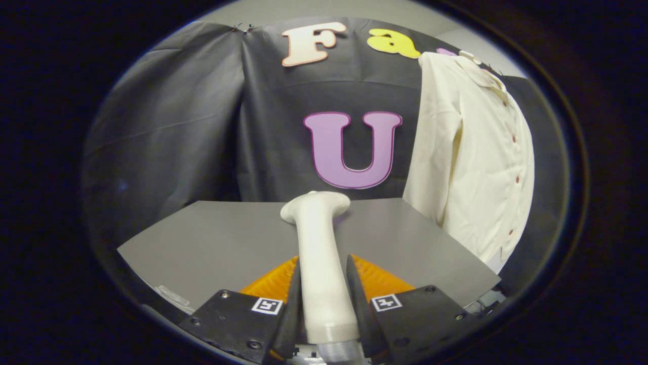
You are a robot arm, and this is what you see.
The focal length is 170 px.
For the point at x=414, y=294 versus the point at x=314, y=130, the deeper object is the point at x=314, y=130.
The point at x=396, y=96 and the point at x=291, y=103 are three hundred fifty millimetres apart.
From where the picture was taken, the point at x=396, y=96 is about four hundred thirty-four millimetres away.
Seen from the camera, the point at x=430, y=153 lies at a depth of two hundred twenty millimetres.
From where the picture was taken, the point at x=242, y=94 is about four hundred fourteen millimetres away.
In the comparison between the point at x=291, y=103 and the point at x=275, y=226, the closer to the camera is the point at x=275, y=226.
